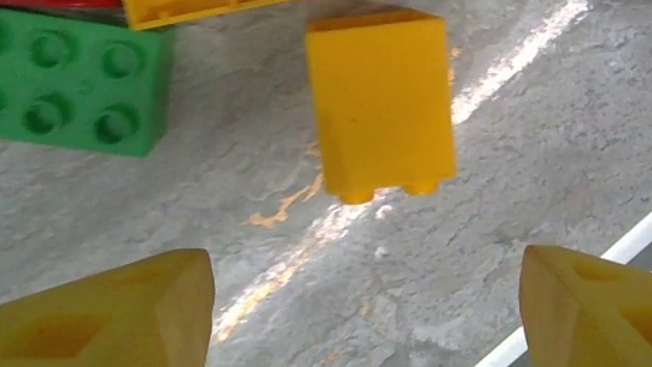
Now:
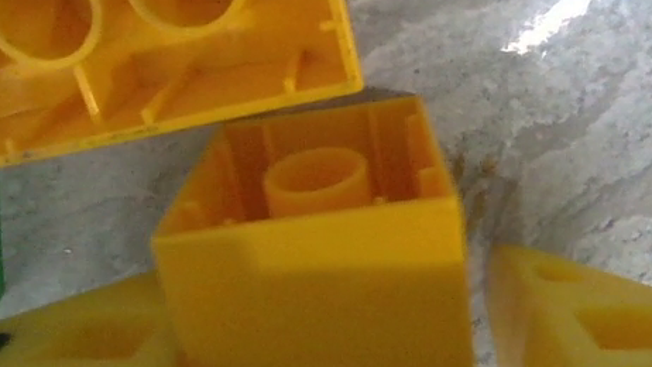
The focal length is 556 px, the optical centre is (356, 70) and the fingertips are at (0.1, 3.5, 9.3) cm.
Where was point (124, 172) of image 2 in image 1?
[249, 53]
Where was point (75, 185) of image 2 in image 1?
[219, 61]
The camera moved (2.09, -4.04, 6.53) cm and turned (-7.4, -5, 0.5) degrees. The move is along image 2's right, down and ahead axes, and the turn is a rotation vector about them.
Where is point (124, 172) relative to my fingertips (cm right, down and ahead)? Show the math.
Match in image 1: (249, 53)
Lens distortion: small
Corrected for the turn = (249, 53) rotated by (7.4, 5, -0.5) degrees = (297, -18)
Shift in y = -18 - 172 = -190 px
Pixels from centre = -18 - 70 = -88 px
Depth = (focal length * move down - pixels from centre * move ahead) / shift = (556 * (-4.04) - (-88) * 6.53) / (-190) = (-2246.24 - (-574.64)) / (-190) = -1671.6 / (-190) = 8.8 cm
Right of the camera = (x - centre x) * depth / focal length = (124 - 356) * 8.8 / 556 = -3.7 cm
Down from the camera = (y - centre y) * depth / focal length = (172 - 70) * 8.8 / 556 = 1.6 cm
From the fingertips = (right, down, depth) - fingertips = (-3.7, 1.6, 8.8) - (0.1, 3.5, 9.3) = (-3.8, -1.9, -0.5) cm
Would closing now pinch that exact spot? no
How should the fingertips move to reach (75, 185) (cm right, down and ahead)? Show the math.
Match in image 1: (219, 61)
Lens distortion: small
Corrected for the turn = (219, 61) rotated by (7.4, 5, -0.5) degrees = (268, -10)
Shift in y = -10 - 185 = -195 px
Pixels from centre = -10 - 70 = -80 px
Depth = (focal length * move down - pixels from centre * move ahead) / shift = (556 * (-4.04) - (-80) * 6.53) / (-195) = (-2246.24 - (-522.4)) / (-195) = -1723.84 / (-195) = 8.8 cm
Right of the camera = (x - centre x) * depth / focal length = (75 - 356) * 8.8 / 556 = -4.4 cm
Down from the camera = (y - centre y) * depth / focal length = (185 - 70) * 8.8 / 556 = 1.8 cm
From the fingertips = (right, down, depth) - fingertips = (-4.4, 1.8, 8.8) - (0.1, 3.5, 9.3) = (-4.5, -1.7, -0.5) cm
Would closing now pinch that exact spot? maybe
